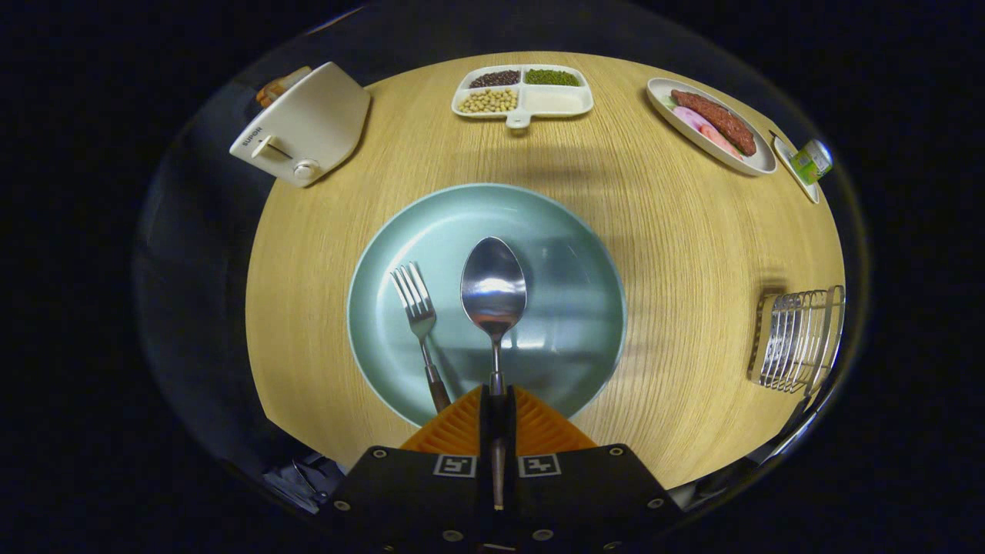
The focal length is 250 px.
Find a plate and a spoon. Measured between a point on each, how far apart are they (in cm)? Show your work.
Plate: at (562, 345), depth ≈ 16.9 cm
Spoon: at (494, 283), depth ≈ 15.7 cm
Gap in the image plane ≈ 6.9 cm
Depth gap = 16.9 - 15.7 = 1.2 cm
Total distance = sqrt(gap in the image plane^2 + depth gap^2) = sqrt(6.9^2 + 1.2^2) = 7.0 cm
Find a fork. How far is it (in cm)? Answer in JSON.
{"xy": [412, 291], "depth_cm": 19.2}
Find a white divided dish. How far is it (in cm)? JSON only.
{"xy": [545, 101], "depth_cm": 19.8}
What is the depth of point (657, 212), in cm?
17.5
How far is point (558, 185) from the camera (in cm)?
19.5
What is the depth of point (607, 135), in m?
0.195
